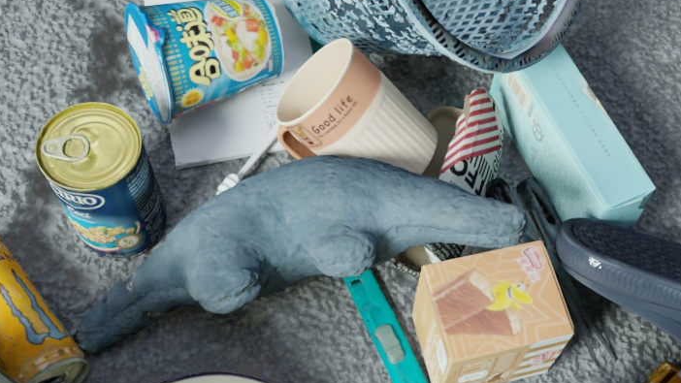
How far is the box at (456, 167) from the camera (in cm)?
73.9
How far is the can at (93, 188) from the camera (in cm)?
68.9
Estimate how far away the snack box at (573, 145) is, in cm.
74.5
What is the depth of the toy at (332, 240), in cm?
67.1
